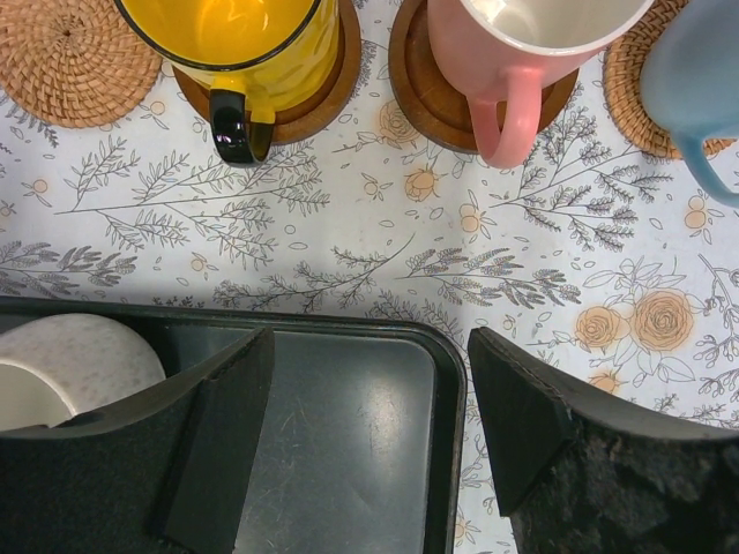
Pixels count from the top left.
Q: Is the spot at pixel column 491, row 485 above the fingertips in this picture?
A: no
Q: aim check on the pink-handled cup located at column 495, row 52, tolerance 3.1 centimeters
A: no
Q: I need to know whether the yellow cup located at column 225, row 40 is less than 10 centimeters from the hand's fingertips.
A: no
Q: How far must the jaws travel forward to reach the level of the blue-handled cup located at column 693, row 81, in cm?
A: 12.8 centimeters
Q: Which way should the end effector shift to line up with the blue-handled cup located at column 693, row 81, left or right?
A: right
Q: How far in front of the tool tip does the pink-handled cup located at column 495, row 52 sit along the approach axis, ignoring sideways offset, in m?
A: 0.093 meters
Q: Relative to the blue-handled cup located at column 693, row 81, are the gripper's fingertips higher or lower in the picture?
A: lower
